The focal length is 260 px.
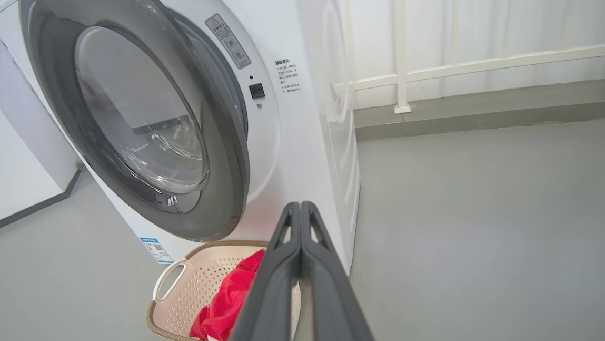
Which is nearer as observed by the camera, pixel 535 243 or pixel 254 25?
pixel 254 25

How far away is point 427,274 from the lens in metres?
0.591

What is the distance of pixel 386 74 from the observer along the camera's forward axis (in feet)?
4.111

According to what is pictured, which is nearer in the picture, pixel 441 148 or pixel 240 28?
pixel 240 28

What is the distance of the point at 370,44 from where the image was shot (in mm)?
1207

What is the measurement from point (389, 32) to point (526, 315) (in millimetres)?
1112

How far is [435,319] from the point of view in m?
0.496

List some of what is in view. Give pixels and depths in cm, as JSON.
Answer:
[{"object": "white railing", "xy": [483, 62], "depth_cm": 115.8}]

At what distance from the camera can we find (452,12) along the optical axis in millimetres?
1099

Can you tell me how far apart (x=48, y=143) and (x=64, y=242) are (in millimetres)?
788

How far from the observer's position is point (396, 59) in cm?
120.8

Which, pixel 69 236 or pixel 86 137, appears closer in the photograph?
pixel 86 137

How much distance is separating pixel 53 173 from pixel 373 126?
191.4 cm

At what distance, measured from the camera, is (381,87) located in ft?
4.262

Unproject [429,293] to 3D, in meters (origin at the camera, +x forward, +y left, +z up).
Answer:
(0.548, -0.274, -0.265)

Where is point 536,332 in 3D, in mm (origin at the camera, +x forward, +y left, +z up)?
(434, -415, -285)

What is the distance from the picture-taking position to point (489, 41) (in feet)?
3.687

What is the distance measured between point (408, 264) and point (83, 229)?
1.458 meters
